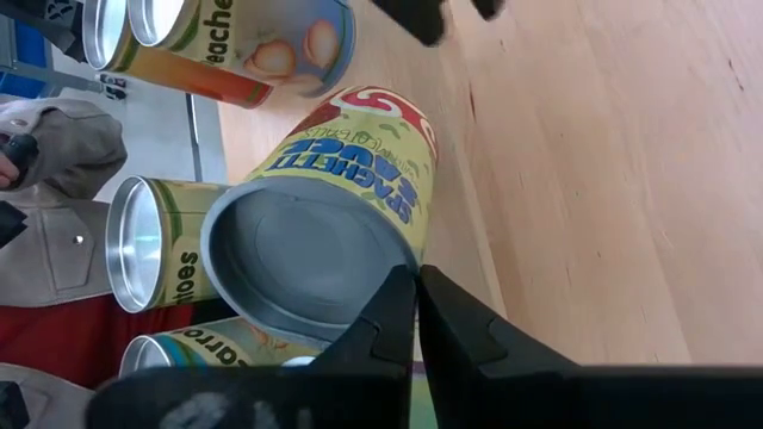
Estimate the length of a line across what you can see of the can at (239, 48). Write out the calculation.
Physical span: about 10.0 cm
Endpoints: (160, 48), (353, 48)
Apparent span = 353 - 160 = 193 px
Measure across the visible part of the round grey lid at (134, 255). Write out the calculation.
Physical span: about 6.4 cm
Endpoints: (134, 178), (134, 311)
Apparent span = 311 - 178 = 133 px
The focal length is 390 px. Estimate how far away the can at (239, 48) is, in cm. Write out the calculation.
Distance from the camera = focal length * physical span / apparent span = 390 * 10.0 / 193 = 20.2 cm
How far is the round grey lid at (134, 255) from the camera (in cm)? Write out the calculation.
Distance from the camera = focal length * physical span / apparent span = 390 * 6.4 / 133 = 18.8 cm
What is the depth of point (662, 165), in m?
0.255
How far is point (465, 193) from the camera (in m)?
0.188
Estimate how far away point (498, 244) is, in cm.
32.2
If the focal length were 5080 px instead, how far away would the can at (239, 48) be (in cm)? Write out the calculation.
Distance from the camera = focal length * physical span / apparent span = 5080 * 10.0 / 193 = 263.2 cm
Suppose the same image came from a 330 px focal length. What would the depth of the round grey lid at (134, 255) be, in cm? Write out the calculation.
Distance from the camera = focal length * physical span / apparent span = 330 * 6.4 / 133 = 15.9 cm
